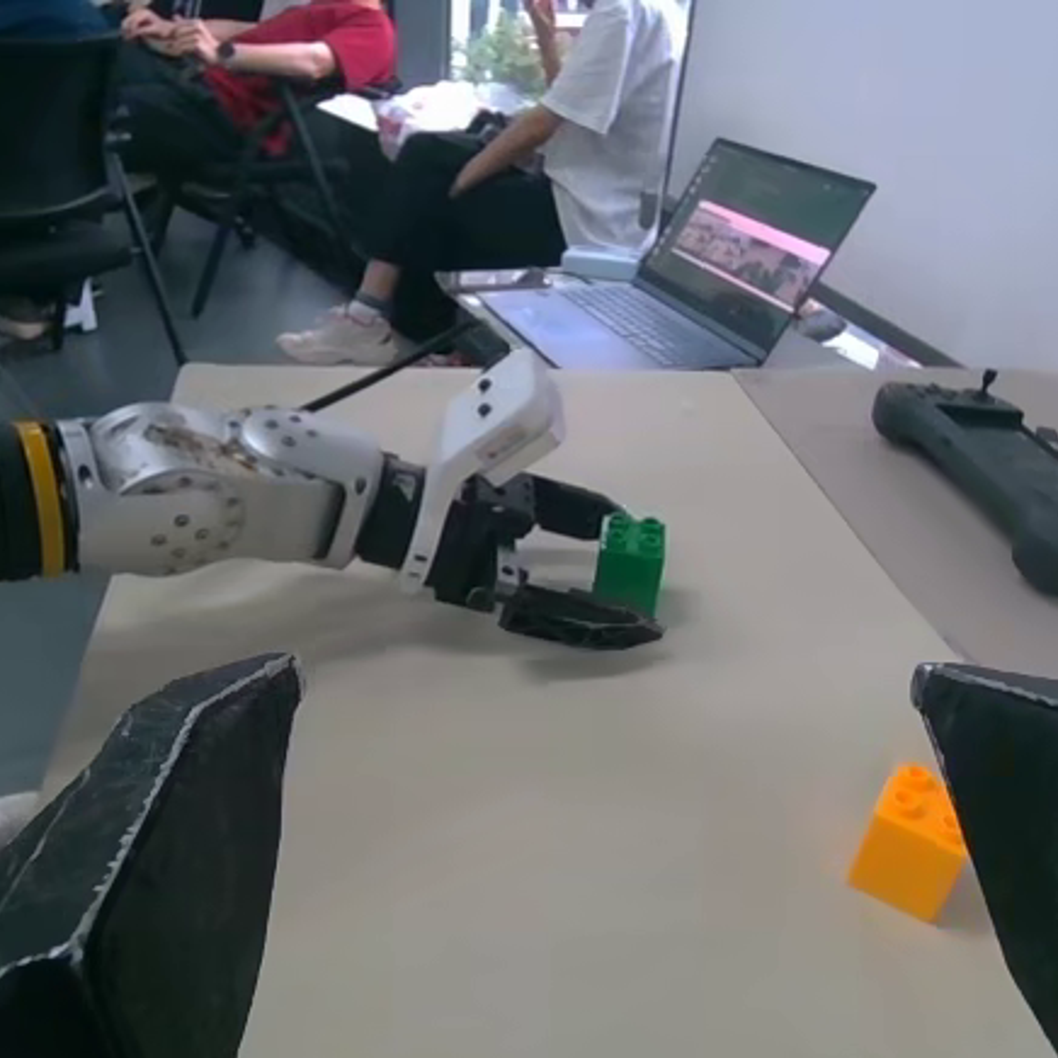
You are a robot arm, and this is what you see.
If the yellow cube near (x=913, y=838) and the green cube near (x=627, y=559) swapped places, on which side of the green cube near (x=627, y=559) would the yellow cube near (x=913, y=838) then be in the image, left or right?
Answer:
Left.
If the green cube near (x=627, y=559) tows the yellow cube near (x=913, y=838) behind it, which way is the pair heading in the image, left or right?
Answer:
Left.
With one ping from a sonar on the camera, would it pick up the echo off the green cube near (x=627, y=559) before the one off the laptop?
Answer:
Yes.
